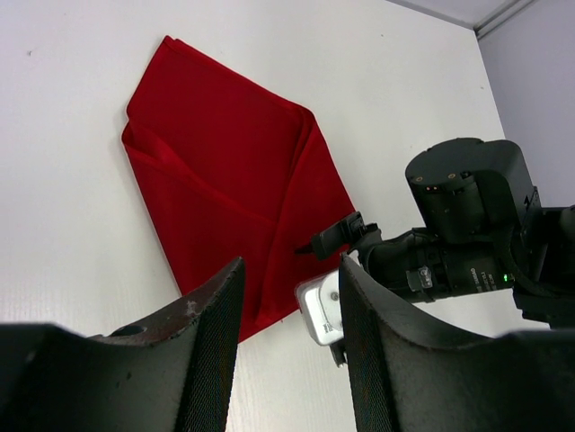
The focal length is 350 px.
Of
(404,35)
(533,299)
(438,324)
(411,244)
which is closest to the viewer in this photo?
(438,324)

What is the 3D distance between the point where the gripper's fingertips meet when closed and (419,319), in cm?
7.4

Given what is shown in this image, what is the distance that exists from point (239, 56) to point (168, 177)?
19.0cm

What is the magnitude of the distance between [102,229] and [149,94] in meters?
0.15

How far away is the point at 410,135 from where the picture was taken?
56.1cm

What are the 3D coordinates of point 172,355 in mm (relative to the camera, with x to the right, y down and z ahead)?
(-21, 24, 62)

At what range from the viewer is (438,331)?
73 mm

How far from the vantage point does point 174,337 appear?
0.07m

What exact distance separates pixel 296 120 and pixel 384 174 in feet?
0.50

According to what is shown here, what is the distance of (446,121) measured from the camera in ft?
2.04

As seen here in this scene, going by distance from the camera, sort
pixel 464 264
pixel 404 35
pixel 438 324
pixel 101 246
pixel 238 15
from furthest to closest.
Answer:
pixel 404 35
pixel 238 15
pixel 101 246
pixel 464 264
pixel 438 324

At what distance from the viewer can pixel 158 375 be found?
57 millimetres

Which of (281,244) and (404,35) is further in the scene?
(404,35)

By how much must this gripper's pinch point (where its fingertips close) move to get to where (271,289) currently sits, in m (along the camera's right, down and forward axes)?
(-0.021, 0.060, 0.235)

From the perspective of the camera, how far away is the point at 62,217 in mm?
309

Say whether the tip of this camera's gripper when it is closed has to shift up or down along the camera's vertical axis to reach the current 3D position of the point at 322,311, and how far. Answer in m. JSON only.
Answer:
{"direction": "down", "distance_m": 0.044}

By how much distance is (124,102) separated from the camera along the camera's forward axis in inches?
14.10

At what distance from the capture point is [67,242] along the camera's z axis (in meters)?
0.31

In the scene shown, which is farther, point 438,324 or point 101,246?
point 101,246

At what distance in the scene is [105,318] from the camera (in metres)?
0.31

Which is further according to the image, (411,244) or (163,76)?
(163,76)

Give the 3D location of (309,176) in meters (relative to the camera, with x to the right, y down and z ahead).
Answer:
(0.021, -0.051, 0.444)

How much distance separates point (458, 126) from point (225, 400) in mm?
655

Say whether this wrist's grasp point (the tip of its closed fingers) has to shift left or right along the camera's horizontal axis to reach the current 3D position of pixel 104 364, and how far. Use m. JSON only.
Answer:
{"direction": "left", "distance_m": 0.024}

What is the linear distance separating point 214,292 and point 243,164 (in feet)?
1.04

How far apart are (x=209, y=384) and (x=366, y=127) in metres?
0.48

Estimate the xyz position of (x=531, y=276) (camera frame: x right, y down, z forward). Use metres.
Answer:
(0.157, 0.039, 0.229)
